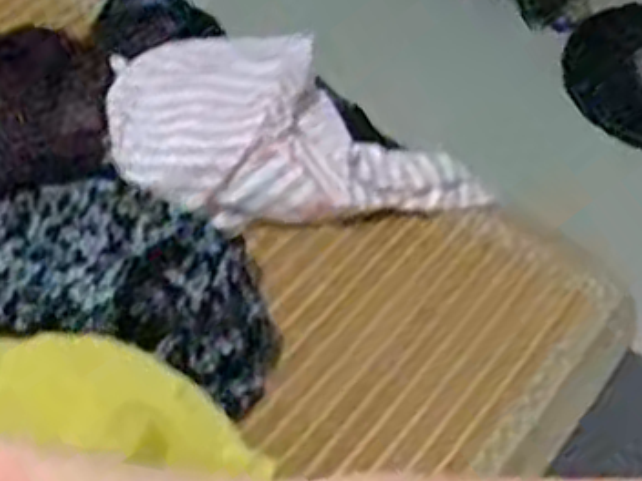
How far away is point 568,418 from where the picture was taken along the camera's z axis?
40.72 inches

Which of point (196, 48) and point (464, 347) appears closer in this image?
point (464, 347)

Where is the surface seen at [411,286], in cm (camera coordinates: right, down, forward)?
(8.1, 4.2, 105.2)

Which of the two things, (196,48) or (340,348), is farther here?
(196,48)

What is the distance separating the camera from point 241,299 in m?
0.988

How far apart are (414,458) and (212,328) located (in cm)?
20.4

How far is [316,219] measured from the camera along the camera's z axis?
106.7 centimetres

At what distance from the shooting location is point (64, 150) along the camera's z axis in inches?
41.92

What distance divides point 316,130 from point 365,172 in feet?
0.202

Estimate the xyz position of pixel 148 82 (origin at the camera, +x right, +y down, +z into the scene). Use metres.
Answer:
(-0.166, -0.152, 1.109)

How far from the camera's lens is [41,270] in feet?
3.020

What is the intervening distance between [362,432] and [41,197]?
0.343 metres

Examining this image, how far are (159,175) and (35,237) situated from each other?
0.493ft

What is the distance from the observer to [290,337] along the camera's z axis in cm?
101.8

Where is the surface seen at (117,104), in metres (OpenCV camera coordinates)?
(-0.194, -0.130, 1.097)

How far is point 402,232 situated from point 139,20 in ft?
1.228

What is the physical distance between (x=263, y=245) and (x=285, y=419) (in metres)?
0.175

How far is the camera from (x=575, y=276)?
3.557 ft

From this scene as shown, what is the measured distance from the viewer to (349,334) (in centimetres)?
102.3

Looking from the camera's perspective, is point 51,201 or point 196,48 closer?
point 51,201

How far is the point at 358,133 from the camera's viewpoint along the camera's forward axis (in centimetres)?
113.4
